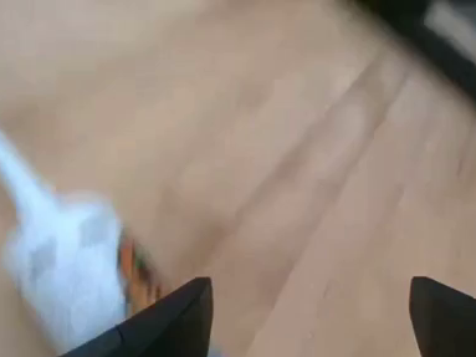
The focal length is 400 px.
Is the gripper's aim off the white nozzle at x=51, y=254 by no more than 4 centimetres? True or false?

false

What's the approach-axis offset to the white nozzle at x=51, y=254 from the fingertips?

1.8 inches

